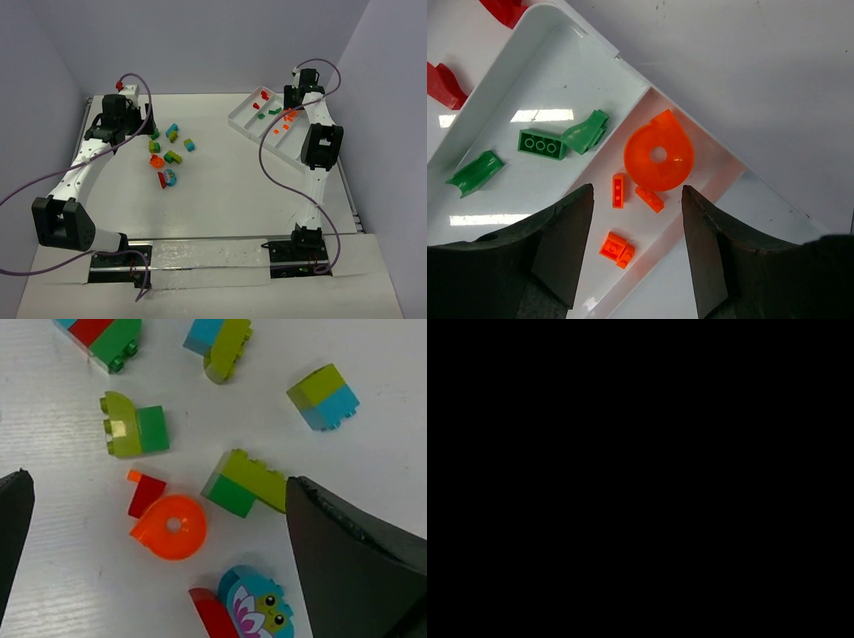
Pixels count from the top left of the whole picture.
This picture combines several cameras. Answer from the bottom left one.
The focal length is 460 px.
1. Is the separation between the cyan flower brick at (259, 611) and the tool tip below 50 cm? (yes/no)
yes
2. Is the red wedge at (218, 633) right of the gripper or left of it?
right
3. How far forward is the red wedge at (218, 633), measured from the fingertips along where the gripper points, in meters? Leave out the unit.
0.010
